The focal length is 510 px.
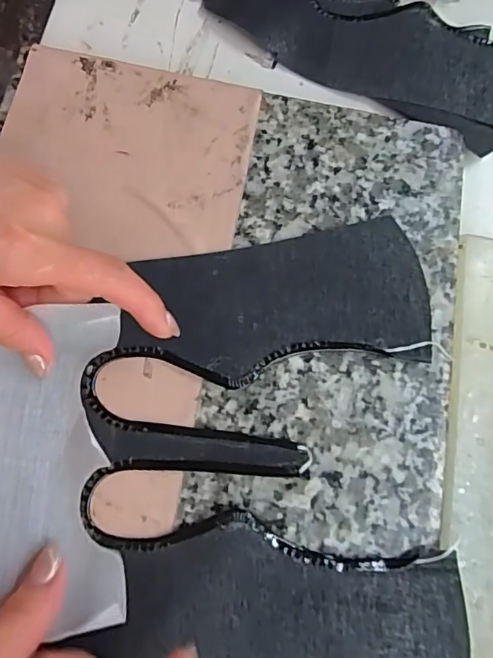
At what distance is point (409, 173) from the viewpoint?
0.303 m

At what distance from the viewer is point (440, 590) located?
0.280 meters

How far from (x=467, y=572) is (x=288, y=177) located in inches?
8.47

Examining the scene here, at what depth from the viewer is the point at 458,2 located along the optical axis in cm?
34.6

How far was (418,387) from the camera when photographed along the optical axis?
291mm

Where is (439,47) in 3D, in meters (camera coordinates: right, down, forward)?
(0.131, -0.191, 0.335)

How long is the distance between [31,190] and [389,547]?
0.784 ft

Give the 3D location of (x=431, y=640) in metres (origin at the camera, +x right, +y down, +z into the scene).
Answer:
(0.081, 0.136, 0.277)

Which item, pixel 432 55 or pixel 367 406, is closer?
pixel 367 406

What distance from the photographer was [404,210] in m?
0.300

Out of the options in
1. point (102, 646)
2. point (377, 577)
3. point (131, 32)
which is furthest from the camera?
point (131, 32)

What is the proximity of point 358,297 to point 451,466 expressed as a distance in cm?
9.3

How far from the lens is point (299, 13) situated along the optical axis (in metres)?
0.325

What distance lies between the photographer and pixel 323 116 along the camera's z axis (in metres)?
0.299

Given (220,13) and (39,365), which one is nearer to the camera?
(39,365)

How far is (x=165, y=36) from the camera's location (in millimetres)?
317

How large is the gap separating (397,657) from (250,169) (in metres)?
0.245

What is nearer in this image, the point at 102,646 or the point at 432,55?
the point at 102,646

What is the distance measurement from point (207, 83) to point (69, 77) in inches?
3.34

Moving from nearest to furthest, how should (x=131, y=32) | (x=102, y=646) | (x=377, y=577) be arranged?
(x=102, y=646)
(x=377, y=577)
(x=131, y=32)

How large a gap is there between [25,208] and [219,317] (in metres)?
0.116

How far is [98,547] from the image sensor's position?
0.256 metres

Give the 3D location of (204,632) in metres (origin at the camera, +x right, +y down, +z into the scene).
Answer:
(-0.021, 0.135, 0.264)
